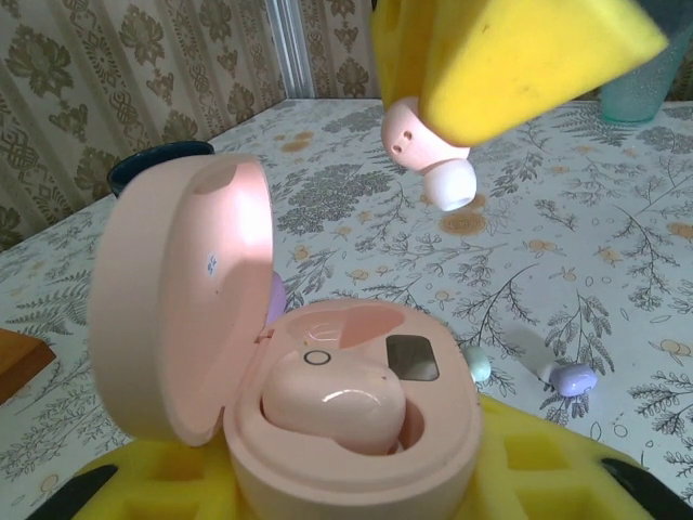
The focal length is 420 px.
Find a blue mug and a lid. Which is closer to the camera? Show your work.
Blue mug: pixel (131, 167), depth ≈ 37.1 cm
Lid: pixel (155, 384), depth ≈ 4.5 cm
Depths: 4.5 < 37.1
Answer: lid
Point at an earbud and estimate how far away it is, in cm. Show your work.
Position in the image: (340, 395)
Opposite edges: (269, 374), (404, 417)
Size in pixels = sqrt((404 - 269)^2 + (417 - 374)^2) = 142 px
Physical size ≈ 2.0 cm
Distance = focal length * physical size / size in pixels = 420 * 2.0 / 142 = 5.9 cm
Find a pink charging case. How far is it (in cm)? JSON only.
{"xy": [184, 349], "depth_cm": 6.3}
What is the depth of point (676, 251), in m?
0.297
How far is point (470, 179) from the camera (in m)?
0.093
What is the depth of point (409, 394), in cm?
6.4
